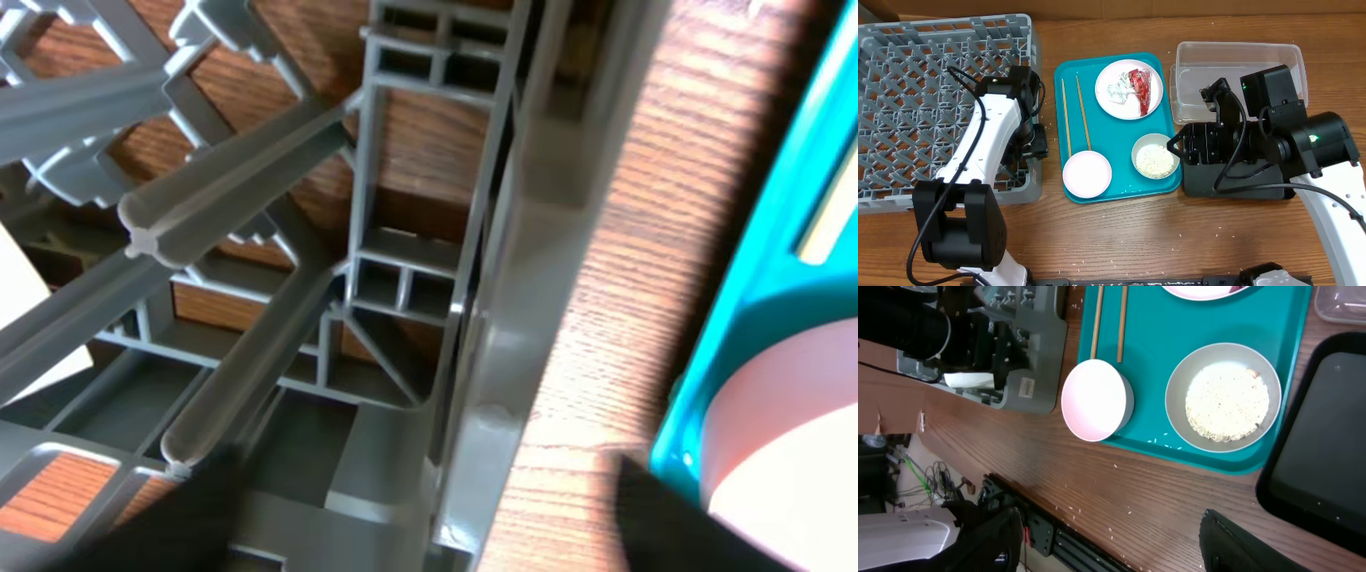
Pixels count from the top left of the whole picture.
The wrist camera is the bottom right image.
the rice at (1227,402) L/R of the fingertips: Right
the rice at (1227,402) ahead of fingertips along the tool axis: 0.222 m
